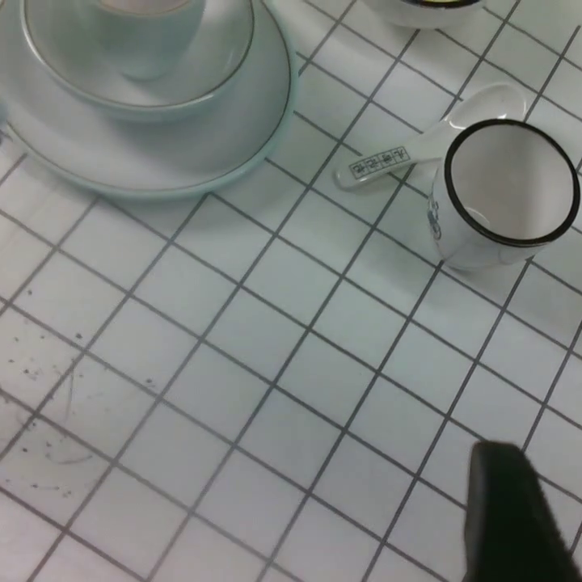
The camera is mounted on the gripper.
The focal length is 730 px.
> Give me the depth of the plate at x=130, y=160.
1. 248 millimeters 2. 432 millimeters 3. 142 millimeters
2
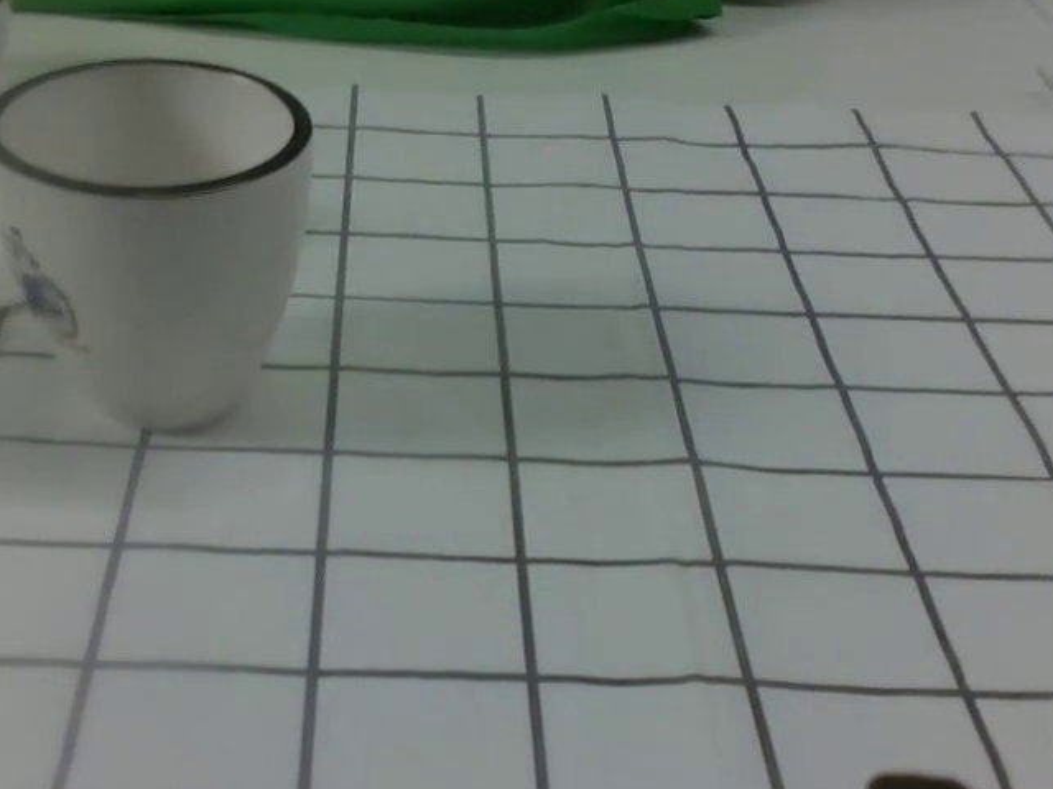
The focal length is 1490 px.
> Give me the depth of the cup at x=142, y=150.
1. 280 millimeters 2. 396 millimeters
2
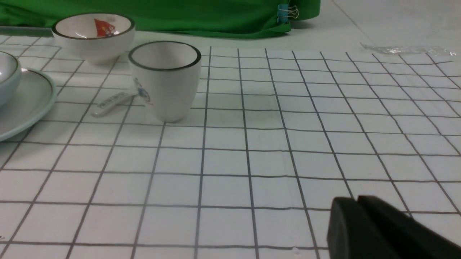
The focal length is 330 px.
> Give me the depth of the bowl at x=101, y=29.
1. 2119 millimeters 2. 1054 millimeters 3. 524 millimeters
3
